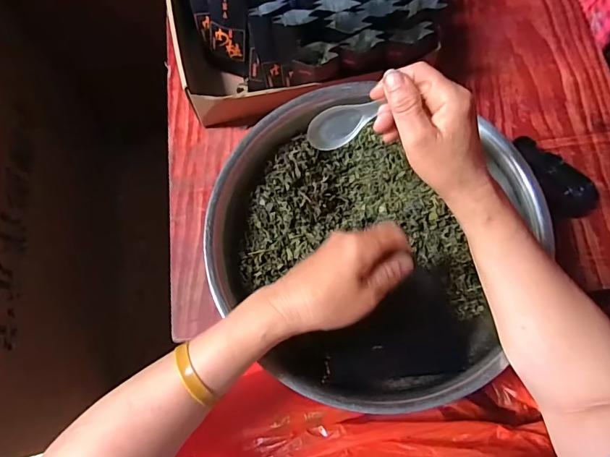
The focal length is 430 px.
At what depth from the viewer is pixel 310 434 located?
419 mm

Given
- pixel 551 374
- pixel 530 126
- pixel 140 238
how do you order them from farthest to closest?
pixel 140 238, pixel 530 126, pixel 551 374

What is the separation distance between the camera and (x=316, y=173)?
504 millimetres

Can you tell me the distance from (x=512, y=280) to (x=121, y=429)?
320 mm

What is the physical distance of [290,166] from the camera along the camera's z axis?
491mm

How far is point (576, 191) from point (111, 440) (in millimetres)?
550

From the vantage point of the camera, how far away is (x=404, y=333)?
466 mm

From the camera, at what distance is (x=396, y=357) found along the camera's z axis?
0.45 metres

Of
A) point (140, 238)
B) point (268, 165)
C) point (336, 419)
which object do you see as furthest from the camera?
point (140, 238)

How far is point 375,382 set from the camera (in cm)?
42.8

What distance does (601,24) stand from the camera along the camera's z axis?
0.58 m

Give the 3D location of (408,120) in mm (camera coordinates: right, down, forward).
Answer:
(80, -83, 334)

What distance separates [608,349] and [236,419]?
37.5 cm

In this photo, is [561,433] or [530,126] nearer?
[561,433]

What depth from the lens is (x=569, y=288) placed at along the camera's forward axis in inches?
13.70

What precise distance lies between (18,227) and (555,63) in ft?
2.79

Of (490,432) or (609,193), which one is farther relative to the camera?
(609,193)

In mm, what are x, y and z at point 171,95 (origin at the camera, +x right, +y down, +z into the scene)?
(-189, -190, 616)

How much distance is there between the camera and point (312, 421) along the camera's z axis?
413mm

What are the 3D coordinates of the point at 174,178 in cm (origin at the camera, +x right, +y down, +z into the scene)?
(-17.1, -6.6, 56.9)

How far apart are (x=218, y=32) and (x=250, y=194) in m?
0.25

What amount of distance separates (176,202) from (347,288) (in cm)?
31.0

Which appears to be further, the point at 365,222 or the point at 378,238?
the point at 365,222
